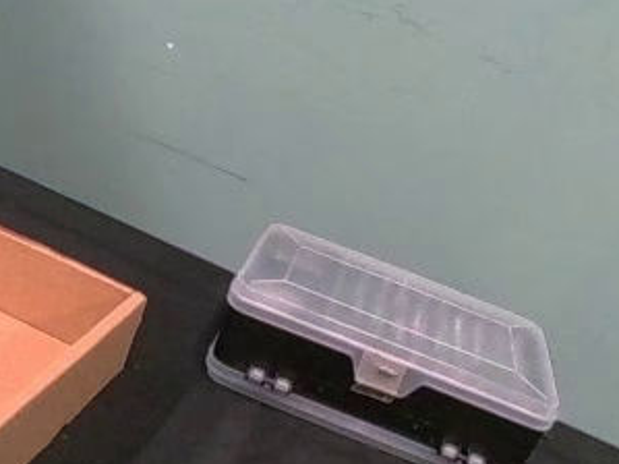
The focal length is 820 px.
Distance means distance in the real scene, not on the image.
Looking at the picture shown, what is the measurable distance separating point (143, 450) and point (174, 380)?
0.171 feet

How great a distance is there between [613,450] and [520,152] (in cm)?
28.9

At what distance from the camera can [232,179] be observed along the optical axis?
2.474 ft

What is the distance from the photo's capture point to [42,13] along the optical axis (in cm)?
75.4

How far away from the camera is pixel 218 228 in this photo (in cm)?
77.5

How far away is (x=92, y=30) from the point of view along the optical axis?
2.445 ft

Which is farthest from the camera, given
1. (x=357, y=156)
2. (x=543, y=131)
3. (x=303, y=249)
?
(x=357, y=156)

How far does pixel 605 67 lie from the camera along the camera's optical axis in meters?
0.642

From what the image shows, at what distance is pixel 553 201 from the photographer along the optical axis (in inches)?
26.90

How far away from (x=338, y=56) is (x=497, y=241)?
0.206 meters

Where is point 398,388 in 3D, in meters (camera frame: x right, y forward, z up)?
(0.039, 0.362, -0.069)

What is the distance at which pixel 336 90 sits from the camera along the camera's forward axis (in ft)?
2.306

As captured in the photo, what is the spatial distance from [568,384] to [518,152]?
8.41 inches

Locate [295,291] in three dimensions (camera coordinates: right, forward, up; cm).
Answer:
(-0.7, 37.7, -2.7)

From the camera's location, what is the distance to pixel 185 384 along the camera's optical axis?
36.7 cm

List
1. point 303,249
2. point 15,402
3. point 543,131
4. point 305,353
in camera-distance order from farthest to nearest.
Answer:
point 543,131 → point 303,249 → point 305,353 → point 15,402

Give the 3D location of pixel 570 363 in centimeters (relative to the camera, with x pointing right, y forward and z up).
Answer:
(22.6, 72.4, -11.5)

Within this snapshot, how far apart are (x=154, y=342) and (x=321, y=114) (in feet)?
1.213

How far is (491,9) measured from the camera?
0.651 m

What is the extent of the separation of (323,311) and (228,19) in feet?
1.346

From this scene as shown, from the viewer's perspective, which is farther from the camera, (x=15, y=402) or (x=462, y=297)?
(x=462, y=297)

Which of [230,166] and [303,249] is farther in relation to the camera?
[230,166]

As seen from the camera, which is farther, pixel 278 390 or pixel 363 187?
pixel 363 187
